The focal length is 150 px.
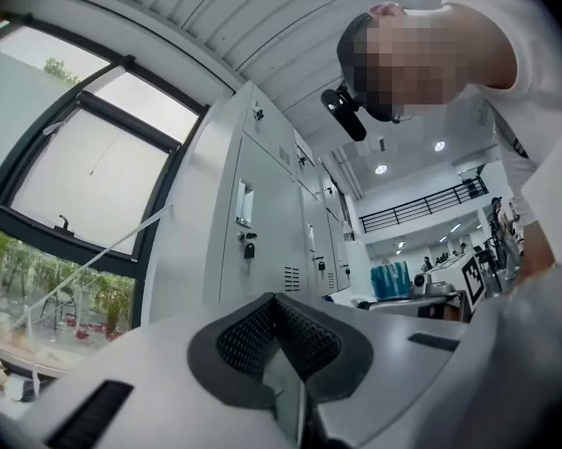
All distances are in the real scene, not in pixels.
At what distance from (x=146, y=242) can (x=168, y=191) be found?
0.324 metres

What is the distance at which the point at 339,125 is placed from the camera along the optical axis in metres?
1.674

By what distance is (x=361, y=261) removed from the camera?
92.7 cm

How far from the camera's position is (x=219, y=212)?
0.826ft

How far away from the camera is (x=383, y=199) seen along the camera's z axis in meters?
5.959

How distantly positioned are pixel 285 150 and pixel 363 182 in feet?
21.599

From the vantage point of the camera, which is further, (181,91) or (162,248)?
(181,91)

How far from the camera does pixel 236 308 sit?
0.084 m

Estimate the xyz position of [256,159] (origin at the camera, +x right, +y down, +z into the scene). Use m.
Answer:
(-0.065, -0.180, 0.392)

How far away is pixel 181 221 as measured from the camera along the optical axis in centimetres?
36.0

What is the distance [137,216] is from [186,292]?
2.439 feet

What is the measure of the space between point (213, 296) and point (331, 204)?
2.789ft

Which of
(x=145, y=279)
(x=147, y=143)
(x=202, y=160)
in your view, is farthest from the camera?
(x=147, y=143)

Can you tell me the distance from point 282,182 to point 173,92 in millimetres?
1506

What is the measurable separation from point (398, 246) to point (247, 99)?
293.24 inches

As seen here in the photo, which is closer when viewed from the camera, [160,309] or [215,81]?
[160,309]

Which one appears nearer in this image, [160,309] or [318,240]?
[160,309]

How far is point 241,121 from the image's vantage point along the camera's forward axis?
0.385 metres

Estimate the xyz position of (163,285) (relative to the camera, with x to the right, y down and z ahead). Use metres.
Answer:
(-0.304, 0.164, 0.318)

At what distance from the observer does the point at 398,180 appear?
5737 millimetres

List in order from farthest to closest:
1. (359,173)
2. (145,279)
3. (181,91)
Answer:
(359,173) → (181,91) → (145,279)

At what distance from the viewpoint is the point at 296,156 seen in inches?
25.62

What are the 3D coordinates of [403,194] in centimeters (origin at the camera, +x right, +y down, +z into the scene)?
(521.7, -123.2, 545.9)
